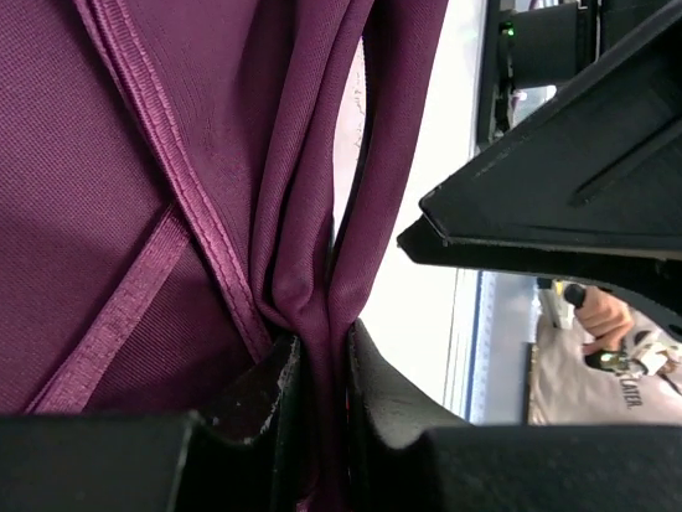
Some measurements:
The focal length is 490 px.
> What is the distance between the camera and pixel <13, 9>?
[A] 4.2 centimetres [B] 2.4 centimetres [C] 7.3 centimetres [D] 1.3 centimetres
C
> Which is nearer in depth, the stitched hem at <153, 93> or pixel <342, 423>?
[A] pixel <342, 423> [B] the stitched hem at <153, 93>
B
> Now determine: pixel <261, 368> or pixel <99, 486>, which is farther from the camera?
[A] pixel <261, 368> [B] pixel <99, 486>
A
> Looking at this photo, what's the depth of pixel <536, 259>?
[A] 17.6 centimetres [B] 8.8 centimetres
A
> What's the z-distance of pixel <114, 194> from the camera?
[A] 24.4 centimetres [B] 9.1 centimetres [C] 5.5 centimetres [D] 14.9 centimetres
B
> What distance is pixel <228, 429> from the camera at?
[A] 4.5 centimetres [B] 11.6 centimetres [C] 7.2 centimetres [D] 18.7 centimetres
C
